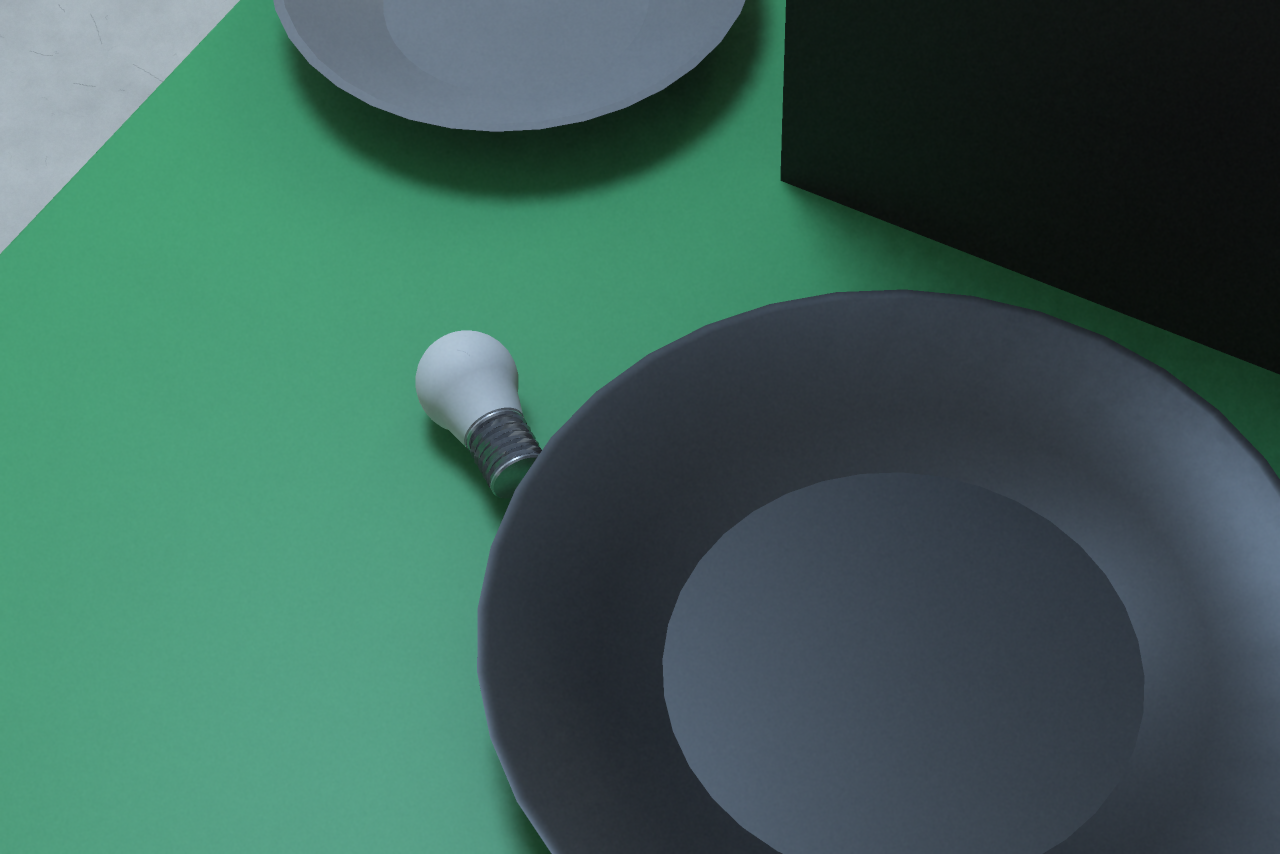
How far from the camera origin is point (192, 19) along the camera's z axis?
1.800m

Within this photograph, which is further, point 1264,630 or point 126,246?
point 126,246

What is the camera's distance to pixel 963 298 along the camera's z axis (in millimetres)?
666

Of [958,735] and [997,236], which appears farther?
[997,236]

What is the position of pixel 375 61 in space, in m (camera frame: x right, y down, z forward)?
(-0.078, -0.107, 0.743)

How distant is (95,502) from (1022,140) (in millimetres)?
261

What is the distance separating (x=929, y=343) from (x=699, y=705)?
118 mm

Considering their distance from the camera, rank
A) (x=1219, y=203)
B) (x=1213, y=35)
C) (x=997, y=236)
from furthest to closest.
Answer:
(x=997, y=236)
(x=1219, y=203)
(x=1213, y=35)

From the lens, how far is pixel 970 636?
24.74 inches

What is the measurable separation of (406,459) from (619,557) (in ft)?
0.229

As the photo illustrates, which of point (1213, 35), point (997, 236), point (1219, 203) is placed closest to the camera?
point (1213, 35)

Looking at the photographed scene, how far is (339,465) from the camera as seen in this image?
669 millimetres

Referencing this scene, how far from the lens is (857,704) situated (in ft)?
2.026

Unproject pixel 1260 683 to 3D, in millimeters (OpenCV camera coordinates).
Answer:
(148, 61, 605)

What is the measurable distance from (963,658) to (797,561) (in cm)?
4.9

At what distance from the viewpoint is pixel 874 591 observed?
637mm

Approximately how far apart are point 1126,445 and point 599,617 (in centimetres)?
14.3

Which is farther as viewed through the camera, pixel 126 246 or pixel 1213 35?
pixel 126 246

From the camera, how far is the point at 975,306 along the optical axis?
0.664 metres

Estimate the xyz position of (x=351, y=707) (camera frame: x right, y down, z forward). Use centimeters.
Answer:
(-7.1, 6.9, 62.5)

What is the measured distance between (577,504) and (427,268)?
0.105 metres

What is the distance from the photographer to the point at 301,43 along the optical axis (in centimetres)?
73.1

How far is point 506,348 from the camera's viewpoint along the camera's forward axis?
0.691 meters
